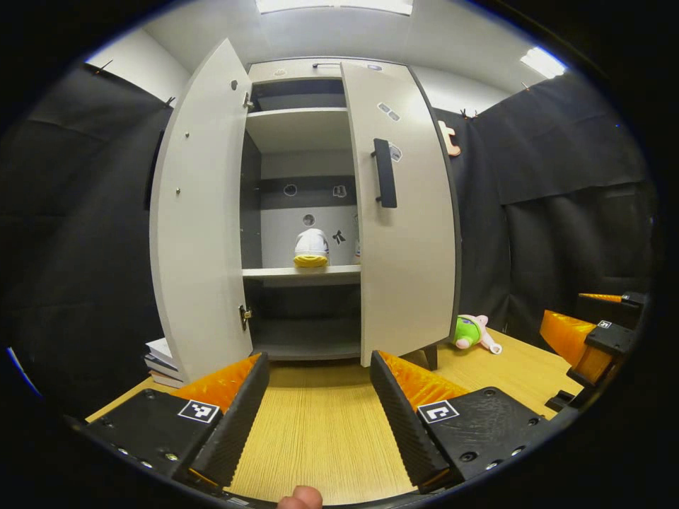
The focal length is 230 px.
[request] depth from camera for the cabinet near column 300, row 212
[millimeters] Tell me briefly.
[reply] Approximately 744 mm.
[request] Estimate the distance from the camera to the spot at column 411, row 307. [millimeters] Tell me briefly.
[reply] The depth is 407 mm.
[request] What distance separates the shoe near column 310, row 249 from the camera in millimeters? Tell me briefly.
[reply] It's roughly 437 mm from the lens.
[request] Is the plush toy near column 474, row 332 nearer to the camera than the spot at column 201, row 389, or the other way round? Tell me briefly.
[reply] The spot at column 201, row 389 sits closer.
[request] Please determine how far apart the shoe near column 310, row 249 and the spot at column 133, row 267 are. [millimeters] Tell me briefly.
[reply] Best guess: 844 mm.
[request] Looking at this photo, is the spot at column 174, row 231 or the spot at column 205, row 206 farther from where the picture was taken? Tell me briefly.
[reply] The spot at column 205, row 206 is more distant.
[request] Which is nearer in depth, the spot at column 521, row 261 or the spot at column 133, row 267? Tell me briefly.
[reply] Pretty sure it's the spot at column 133, row 267.
